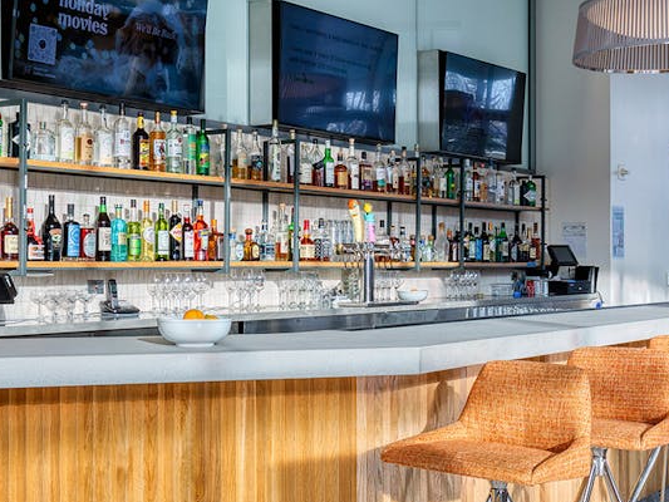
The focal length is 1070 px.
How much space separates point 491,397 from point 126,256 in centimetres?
270

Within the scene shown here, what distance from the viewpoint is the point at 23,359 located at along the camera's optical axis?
8.45ft

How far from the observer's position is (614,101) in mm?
9048

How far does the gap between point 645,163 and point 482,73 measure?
2.11 meters

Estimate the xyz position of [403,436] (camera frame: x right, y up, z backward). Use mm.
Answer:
(211, -572, -3308)

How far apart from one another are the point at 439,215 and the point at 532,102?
1.79 m

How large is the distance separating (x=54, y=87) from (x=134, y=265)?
96 centimetres

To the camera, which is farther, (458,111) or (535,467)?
(458,111)

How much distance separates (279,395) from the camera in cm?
303

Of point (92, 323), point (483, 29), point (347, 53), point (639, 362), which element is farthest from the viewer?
point (483, 29)

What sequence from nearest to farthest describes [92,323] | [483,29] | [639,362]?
[639,362]
[92,323]
[483,29]

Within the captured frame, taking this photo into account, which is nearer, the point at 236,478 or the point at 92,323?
the point at 236,478

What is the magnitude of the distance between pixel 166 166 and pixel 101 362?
3.18 meters

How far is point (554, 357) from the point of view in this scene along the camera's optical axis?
458 cm

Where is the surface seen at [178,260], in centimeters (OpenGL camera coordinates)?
(-83, -5, -570)

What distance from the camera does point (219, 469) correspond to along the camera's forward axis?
2.99 meters

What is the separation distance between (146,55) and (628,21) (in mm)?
2330

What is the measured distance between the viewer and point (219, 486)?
117 inches

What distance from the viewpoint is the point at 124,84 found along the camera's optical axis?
5.35 m

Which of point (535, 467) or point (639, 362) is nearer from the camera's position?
point (535, 467)

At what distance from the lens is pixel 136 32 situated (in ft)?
17.8

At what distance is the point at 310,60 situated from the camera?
661 centimetres

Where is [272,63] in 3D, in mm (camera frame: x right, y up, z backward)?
(-367, 1102, -6379)
